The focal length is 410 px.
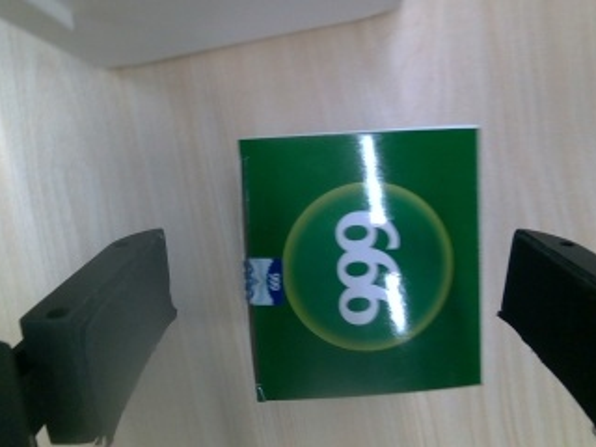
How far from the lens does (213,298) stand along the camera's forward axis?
0.659 ft

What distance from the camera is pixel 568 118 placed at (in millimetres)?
188

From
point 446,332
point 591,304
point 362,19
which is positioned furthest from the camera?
point 362,19

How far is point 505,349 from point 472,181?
118 mm

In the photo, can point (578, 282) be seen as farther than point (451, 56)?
No

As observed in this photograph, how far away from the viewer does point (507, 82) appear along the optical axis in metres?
0.187

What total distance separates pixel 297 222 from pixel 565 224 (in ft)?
0.480

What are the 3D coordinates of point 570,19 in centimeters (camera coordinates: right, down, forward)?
(12.6, -9.4, 18.4)

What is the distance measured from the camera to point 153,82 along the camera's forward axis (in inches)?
7.51

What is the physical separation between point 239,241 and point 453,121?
117 mm

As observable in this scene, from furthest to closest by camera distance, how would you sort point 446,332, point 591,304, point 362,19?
point 362,19 → point 446,332 → point 591,304

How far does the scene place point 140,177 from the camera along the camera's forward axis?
195 mm

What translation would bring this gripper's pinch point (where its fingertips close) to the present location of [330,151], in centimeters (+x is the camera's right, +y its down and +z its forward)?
(0.0, -2.8, 1.1)

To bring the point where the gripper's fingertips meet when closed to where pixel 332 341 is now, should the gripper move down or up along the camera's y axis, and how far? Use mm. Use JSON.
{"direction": "down", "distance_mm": 31}

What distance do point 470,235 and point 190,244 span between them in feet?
0.422

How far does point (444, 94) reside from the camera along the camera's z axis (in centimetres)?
18.9

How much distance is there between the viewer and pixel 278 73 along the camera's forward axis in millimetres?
189

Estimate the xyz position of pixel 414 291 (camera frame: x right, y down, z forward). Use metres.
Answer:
(0.037, 0.021, 0.127)

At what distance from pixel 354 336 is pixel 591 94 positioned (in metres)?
0.164

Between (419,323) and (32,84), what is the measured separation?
7.95 inches

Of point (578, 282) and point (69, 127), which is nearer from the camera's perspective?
point (578, 282)

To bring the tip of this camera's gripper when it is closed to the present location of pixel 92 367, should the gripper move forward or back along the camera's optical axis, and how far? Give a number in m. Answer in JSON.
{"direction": "back", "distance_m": 0.047}

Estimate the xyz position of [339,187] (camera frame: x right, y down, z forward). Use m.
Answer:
(0.013, -0.011, 0.124)

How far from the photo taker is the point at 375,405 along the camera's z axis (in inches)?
8.05

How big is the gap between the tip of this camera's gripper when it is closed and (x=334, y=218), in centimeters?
1.5

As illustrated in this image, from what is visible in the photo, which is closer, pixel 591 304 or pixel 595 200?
pixel 591 304

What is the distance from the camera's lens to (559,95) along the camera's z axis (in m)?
0.188
